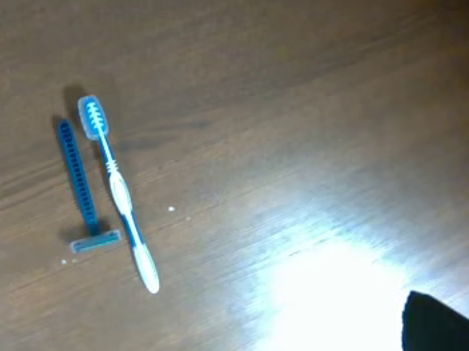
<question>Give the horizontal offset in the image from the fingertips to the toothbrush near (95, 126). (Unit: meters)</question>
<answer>left: 0.070 meters</answer>
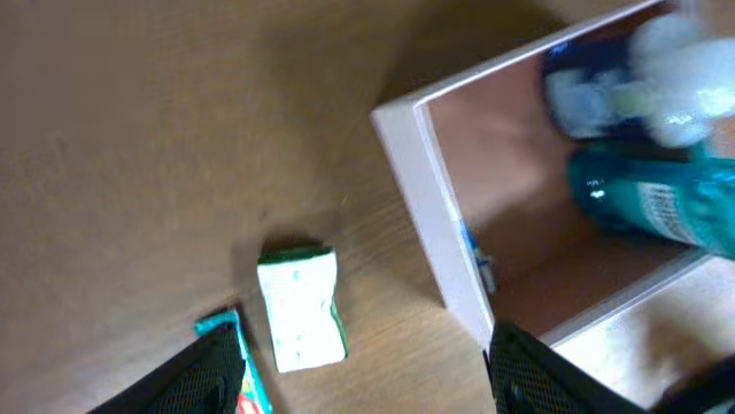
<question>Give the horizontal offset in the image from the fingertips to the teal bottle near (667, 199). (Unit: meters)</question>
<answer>right: 0.205 meters</answer>
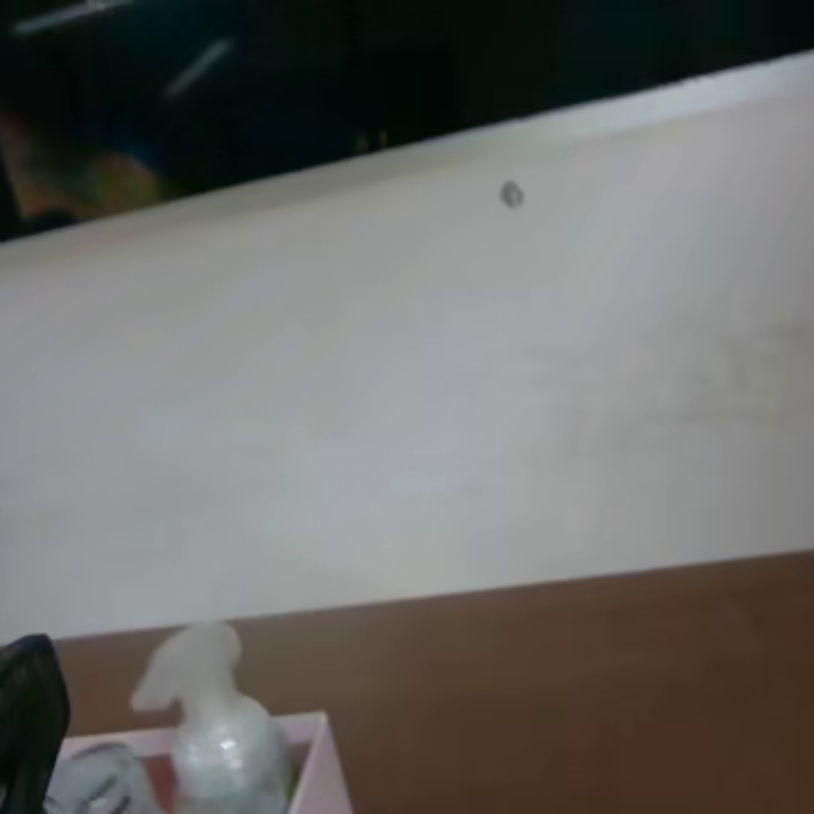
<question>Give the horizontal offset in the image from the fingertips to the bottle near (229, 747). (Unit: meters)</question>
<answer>left: 0.076 meters</answer>
